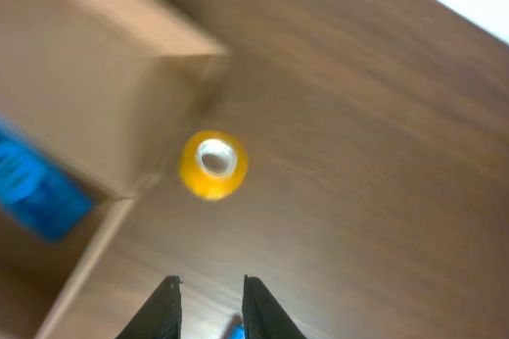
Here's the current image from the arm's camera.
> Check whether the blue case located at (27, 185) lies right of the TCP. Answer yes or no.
No.
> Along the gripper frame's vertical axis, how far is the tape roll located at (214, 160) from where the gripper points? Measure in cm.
5.5 centimeters down.
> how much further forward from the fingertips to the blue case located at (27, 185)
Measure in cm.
~19.1 centimeters.
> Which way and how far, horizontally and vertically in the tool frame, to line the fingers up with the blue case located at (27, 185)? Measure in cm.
17.4 centimeters left, 6.0 centimeters down.
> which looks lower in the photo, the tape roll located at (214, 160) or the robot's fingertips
The robot's fingertips.
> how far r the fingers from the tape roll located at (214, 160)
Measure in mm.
~248 millimeters.
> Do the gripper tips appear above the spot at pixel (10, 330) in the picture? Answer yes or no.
Yes.
